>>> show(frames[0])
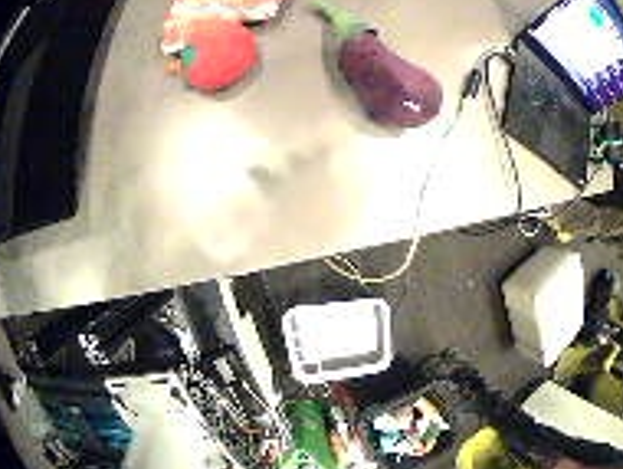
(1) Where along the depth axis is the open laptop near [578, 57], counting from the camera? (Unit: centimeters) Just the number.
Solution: 23.6
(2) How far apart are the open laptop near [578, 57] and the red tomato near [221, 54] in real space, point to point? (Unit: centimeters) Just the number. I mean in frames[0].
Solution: 69.3
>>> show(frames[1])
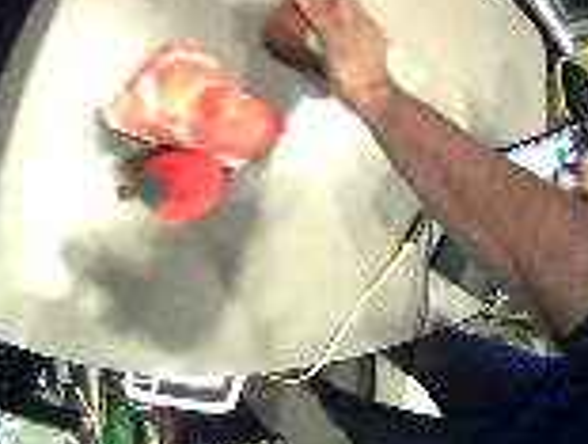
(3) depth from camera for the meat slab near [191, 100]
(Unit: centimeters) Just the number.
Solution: 22.8
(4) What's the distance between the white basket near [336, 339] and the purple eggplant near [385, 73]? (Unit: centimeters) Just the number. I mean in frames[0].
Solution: 93.5
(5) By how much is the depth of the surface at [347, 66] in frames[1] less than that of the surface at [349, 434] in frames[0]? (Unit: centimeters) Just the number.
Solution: 74.6
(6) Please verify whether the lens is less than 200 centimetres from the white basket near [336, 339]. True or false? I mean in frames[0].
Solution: true
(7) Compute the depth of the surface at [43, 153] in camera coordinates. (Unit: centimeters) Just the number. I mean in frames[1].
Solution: 23.8
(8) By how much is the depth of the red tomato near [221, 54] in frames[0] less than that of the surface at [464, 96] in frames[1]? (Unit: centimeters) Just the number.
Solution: 25.9
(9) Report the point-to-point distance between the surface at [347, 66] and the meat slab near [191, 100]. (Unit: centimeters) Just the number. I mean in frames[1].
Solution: 14.6
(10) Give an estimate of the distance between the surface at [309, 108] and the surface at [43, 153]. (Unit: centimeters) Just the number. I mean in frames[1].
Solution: 32.4
